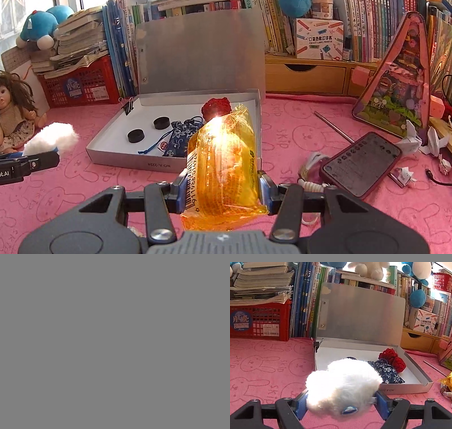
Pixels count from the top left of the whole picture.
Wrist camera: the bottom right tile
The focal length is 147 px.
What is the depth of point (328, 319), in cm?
46.4
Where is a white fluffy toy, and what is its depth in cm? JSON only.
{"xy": [343, 387], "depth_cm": 12.6}
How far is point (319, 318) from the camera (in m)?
0.456
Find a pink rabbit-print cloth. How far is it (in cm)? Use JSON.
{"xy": [245, 375], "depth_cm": 27.9}
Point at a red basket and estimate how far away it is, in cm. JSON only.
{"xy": [245, 320], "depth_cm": 41.8}
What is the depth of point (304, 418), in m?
0.224
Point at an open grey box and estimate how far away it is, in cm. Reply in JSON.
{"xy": [408, 386], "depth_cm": 30.9}
